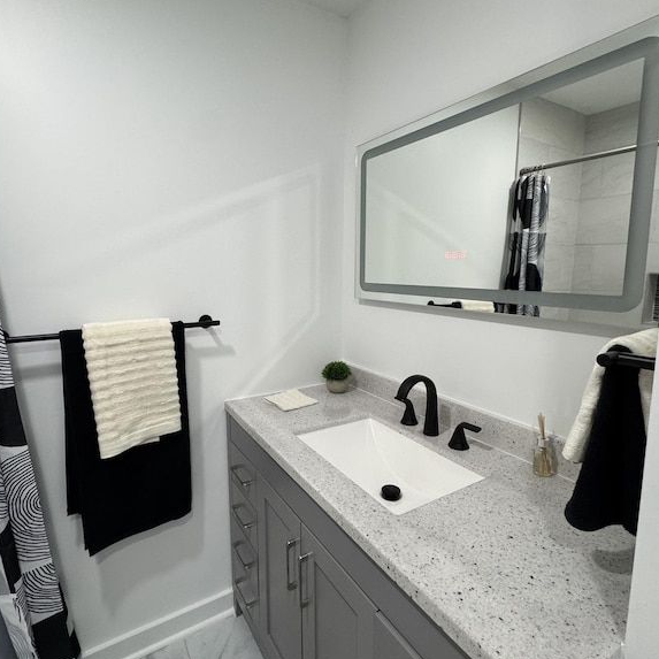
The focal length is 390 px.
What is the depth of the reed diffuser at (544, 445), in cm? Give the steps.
Edges: (541, 414), (541, 477)
True size ≈ 16.0 cm
Apparent size = 477 − 414 = 63 px
Depth = focal length × true size ÷ apparent size = 390 × 16.0 ÷ 63 = 99.0 cm
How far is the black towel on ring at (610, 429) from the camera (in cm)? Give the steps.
Edges: (620, 348), (599, 530)
True size ≈ 28.9 cm
Apparent size = √((620 − 599)² + (530 − 348)²) = 183 px
Depth = focal length × true size ÷ apparent size = 390 × 28.9 ÷ 183 = 61.6 cm
